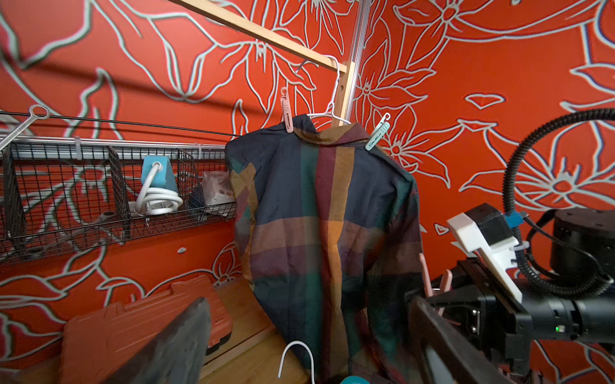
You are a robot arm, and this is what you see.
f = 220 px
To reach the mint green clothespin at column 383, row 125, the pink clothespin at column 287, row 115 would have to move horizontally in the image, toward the right.
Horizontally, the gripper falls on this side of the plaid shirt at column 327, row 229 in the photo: left
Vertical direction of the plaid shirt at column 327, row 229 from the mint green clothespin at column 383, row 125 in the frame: down
